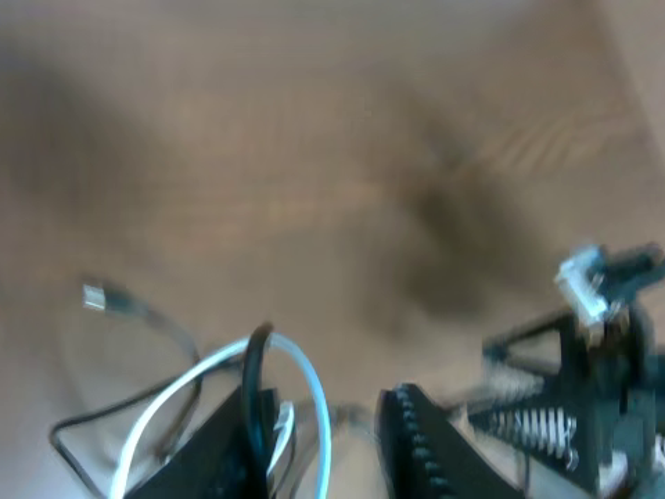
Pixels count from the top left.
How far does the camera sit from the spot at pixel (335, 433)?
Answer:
14 inches
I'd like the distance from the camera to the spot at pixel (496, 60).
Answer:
23 inches
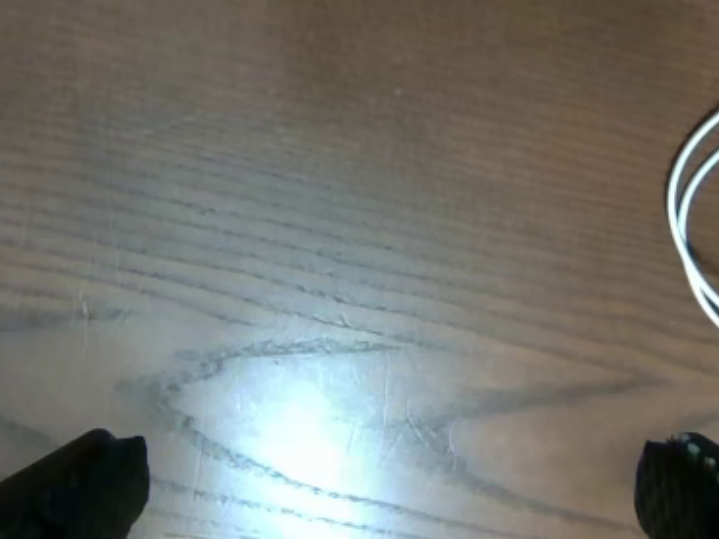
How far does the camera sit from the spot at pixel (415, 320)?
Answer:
10 inches
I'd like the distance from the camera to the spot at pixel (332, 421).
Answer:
10 inches
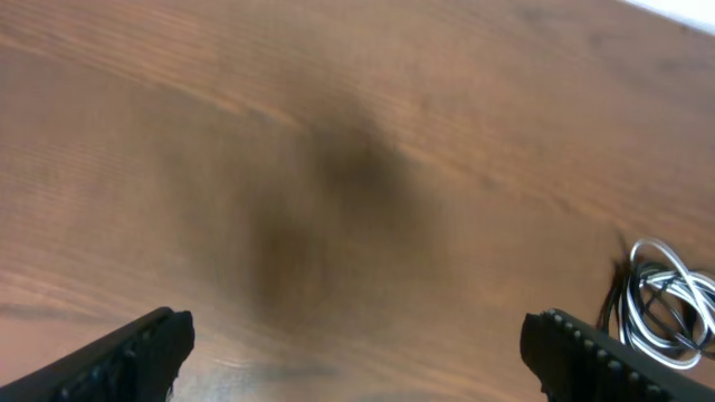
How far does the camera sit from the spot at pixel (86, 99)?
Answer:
11 inches
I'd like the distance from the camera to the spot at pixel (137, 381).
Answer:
3 inches
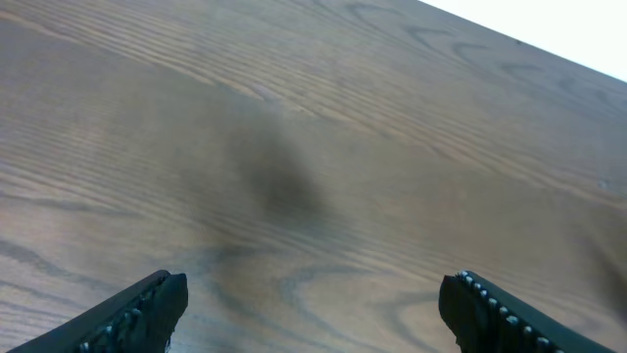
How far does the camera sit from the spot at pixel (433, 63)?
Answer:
21 inches
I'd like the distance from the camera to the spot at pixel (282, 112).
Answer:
16 inches
